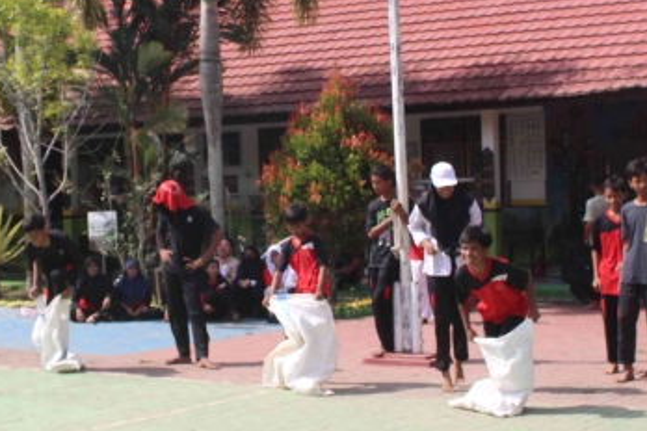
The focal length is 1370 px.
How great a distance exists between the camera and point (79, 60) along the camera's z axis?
2018cm

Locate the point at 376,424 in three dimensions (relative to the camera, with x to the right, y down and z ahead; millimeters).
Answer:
(362, 1445, 9588)

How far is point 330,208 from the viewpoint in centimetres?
1781

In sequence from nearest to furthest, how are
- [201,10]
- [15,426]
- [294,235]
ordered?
[15,426]
[294,235]
[201,10]

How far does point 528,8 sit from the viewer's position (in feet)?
73.8

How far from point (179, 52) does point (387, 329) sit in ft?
31.0

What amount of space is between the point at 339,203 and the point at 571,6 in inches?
254

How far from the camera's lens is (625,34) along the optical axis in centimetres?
2069

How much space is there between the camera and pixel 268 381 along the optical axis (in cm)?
1150

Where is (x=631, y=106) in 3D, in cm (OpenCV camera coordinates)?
(509, -181, 2319)

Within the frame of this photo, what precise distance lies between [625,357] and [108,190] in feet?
32.6

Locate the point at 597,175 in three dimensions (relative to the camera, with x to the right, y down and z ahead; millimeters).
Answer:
(4522, -668, 23127)

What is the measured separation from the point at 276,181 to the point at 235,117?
4.60 meters

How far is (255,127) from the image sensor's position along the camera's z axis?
23871 mm

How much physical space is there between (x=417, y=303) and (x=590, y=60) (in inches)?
338

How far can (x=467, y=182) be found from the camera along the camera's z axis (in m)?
22.5

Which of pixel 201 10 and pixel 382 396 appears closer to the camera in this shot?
pixel 382 396

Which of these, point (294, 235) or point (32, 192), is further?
point (32, 192)

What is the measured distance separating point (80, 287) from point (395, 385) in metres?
6.83

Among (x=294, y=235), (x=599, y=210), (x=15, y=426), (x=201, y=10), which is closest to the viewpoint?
(x=15, y=426)

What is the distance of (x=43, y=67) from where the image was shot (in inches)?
765

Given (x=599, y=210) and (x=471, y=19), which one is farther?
(x=471, y=19)

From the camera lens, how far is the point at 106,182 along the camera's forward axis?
1945 cm
